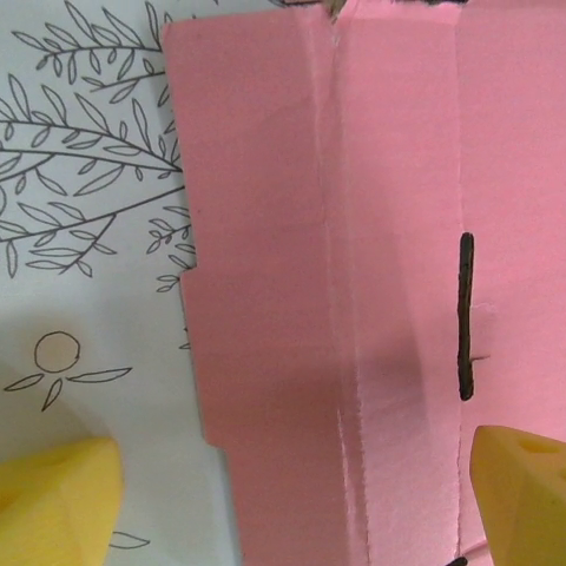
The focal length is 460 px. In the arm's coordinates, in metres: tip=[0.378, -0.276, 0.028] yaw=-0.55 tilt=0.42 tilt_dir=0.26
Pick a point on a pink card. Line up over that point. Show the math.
Pink card: at (375, 236)
Where the gripper would land: (290, 446)
Gap right in the image ≈ 0.018 m
Gap up in the image ≈ 0.043 m
Image right, in the arm's axes = (cos(yaw), sin(yaw)) = (cos(-0.55), sin(-0.55)) = (0.853, -0.523)
Image up, in the arm's axes = (-sin(yaw), cos(yaw)) = (0.523, 0.853)
Move = gap right × image right + gap up × image up = 0.018 × (0.853, -0.523) + 0.043 × (0.523, 0.853) = (0.038, 0.027) m
Target = tip + move = (0.378, -0.276) + (0.038, 0.027) = (0.416, -0.249) m
Length of the move = √(0.038² + 0.027²) = 0.047 m
Lined up before moving (within 0.02 m)? 0.047 ≥ 0.02, so no
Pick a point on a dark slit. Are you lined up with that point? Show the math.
Dark slit: at (466, 316)
Where the gripper would land: (290, 446)
Gap right in the image ≈ 0.044 m
Gap up in the image ≈ 0.024 m
Image right, in the arm's axes = (cos(yaw), sin(yaw)) = (cos(-0.55), sin(-0.55)) = (0.853, -0.523)
Image up, in the arm's axes = (-sin(yaw), cos(yaw)) = (0.523, 0.853)
Move = gap right × image right + gap up × image up = 0.044 × (0.853, -0.523) + 0.024 × (0.523, 0.853) = (0.050, -0.003) m
Target = tip + move = (0.378, -0.276) + (0.050, -0.003) = (0.428, -0.279) m
Length of the move = √(0.050² + (-0.003)²) = 0.050 m
Lined up (within 0.02 m)? 0.050 ≥ 0.02, so no
